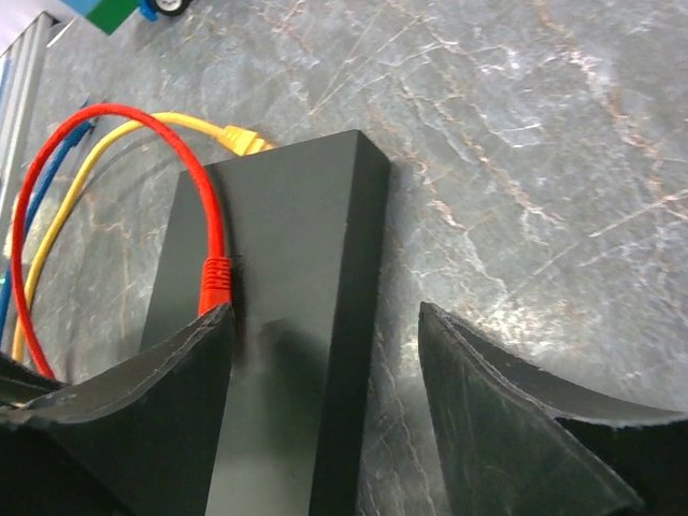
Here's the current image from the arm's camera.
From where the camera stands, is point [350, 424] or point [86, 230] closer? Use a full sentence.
Weighing point [350, 424] against point [86, 230] for camera distance, the nearer is point [350, 424].
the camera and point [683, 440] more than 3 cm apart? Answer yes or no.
yes
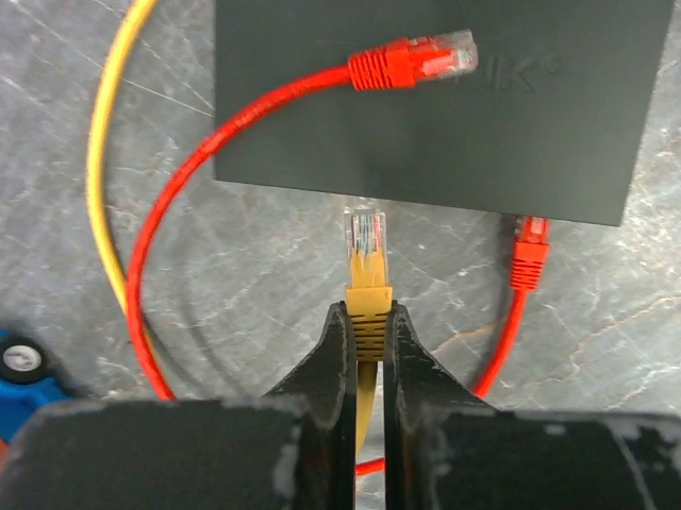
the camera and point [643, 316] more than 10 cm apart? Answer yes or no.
yes
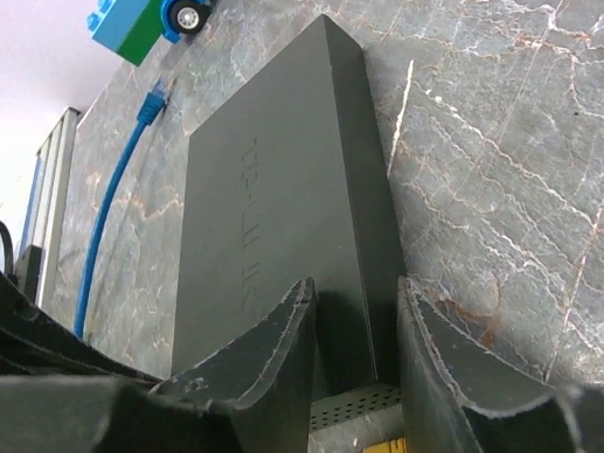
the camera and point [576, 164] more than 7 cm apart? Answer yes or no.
yes
